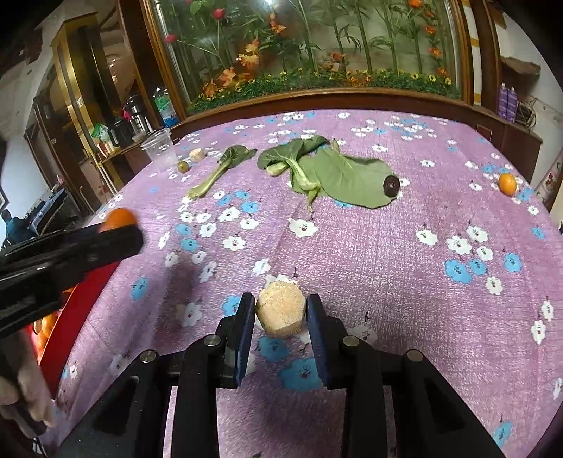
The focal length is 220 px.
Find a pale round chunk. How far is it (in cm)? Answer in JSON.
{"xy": [280, 305], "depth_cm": 11.3}
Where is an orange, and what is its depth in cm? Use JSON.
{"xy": [120, 217], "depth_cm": 10.9}
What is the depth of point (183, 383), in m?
0.052
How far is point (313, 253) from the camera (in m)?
0.175
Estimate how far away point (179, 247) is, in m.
0.218
